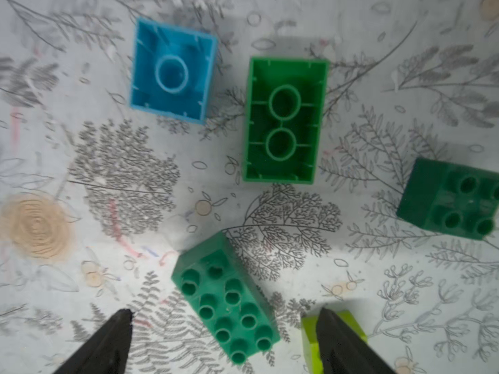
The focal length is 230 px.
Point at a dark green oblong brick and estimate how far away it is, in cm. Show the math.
Position in the image: (224, 299)
Endpoints: (193, 248), (258, 351)
Span in the image = sqrt((258 - 193)^2 + (351 - 248)^2) = 122 px
Physical span: about 6.6 cm
Distance from the camera = focal length * physical span / span in the image = 230 * 6.6 / 122 = 12.4 cm
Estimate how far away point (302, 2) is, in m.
0.11
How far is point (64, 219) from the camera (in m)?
0.13
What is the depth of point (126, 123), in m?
0.12
